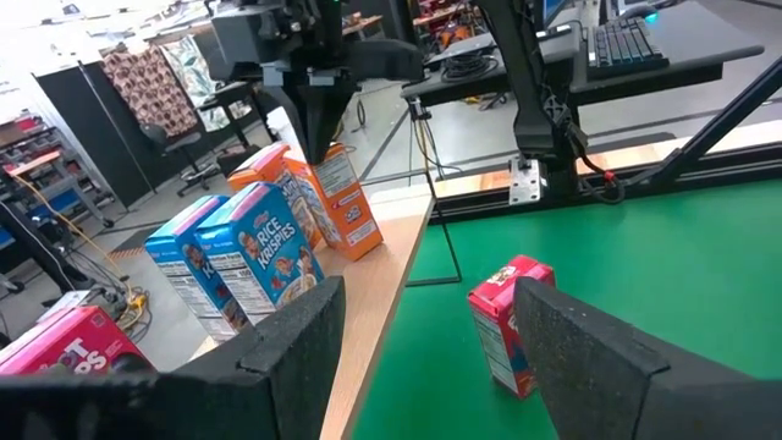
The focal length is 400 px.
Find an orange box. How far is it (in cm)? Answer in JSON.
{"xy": [330, 185], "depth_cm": 40.3}
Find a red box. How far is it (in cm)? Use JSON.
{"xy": [490, 298], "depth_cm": 34.6}
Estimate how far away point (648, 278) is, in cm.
46.7
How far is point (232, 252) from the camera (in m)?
0.305
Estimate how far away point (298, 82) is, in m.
0.337
